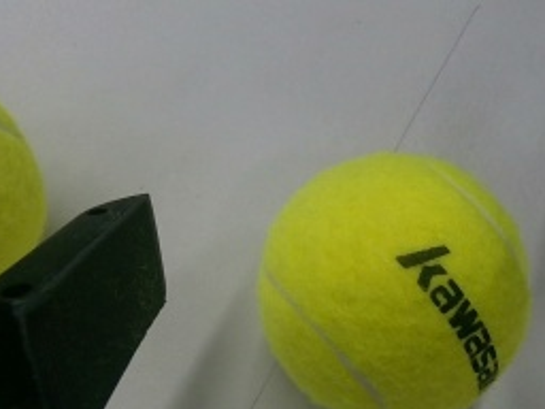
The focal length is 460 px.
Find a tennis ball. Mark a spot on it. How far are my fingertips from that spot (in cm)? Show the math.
Where the fingertips would meet: pixel (360, 235), depth ≈ 10.8 cm
Tennis ball: pixel (394, 282), depth ≈ 8.7 cm
Ahead = object depth - fingertip depth = 8.7 - 10.8 = -2.1 cm
Right of the fingertips ≈ 0.6 cm
Down from the fingertips ≈ 1.0 cm
Distance = √(ahead² + right² + down²) = √((-2.1)² + 0.6² + 1.0²) = 2.4 cm
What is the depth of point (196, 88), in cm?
17.8
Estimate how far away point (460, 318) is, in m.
0.089
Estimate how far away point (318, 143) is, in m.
0.177
